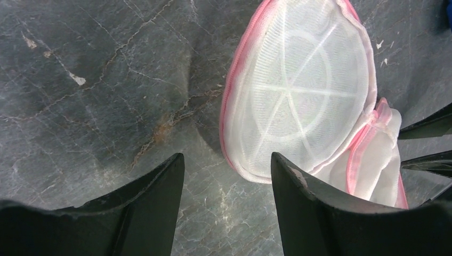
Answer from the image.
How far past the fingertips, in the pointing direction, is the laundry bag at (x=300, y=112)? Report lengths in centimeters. 6.2 centimeters
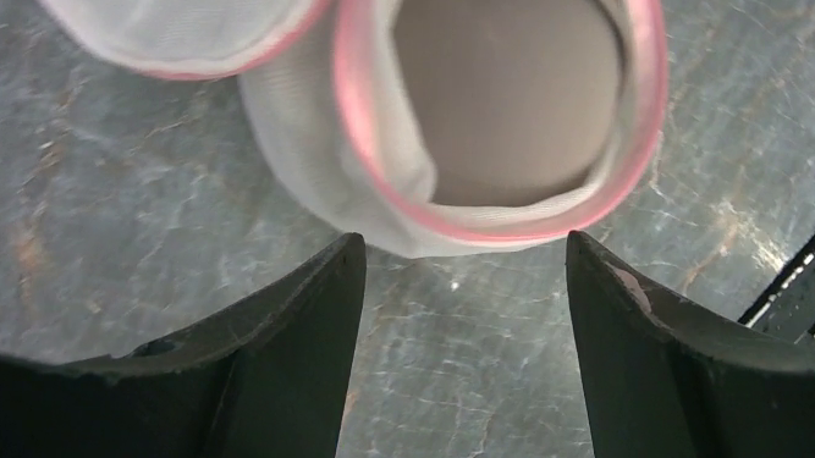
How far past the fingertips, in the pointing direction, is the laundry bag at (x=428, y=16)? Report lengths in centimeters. 9.1 centimeters
